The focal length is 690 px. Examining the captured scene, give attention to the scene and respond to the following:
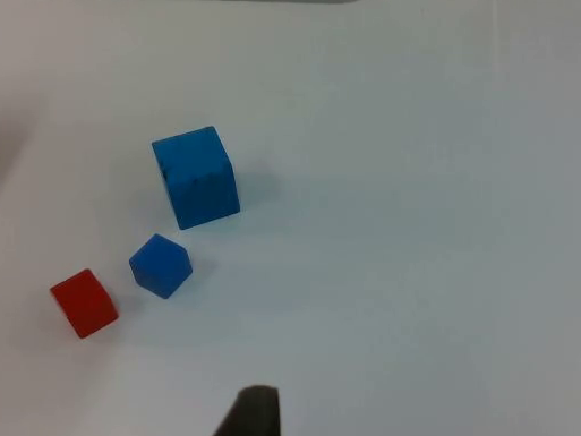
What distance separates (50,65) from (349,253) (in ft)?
1.215

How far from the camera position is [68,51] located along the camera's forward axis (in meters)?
0.695

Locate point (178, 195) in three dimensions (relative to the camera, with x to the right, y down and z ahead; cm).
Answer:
(-8.0, -1.6, 49.8)

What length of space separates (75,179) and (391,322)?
0.285m

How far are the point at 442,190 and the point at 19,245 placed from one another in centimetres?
32.4

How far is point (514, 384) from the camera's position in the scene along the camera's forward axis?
1.381ft

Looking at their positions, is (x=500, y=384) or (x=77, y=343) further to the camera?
(x=77, y=343)

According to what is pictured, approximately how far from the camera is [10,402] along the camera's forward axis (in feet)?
1.432

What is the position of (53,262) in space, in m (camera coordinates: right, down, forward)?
(-0.173, 0.033, 0.512)

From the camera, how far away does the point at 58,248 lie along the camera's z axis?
52.1 cm

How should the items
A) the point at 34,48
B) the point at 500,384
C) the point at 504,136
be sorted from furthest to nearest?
the point at 34,48, the point at 504,136, the point at 500,384

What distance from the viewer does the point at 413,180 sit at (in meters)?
0.547

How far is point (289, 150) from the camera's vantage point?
58.0 centimetres

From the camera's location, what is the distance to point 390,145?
57.6 cm

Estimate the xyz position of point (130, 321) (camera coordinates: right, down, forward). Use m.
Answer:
(-0.109, 0.070, 0.472)

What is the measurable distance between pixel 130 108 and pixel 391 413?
0.369 meters

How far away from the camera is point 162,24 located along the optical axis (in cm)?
72.0

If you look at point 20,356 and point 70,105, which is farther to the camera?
point 70,105

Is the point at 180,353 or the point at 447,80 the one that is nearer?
the point at 180,353

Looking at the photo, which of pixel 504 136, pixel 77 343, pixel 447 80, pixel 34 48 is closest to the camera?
pixel 77 343

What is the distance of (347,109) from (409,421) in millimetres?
298

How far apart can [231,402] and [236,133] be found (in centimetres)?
25.6

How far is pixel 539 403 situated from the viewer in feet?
1.349
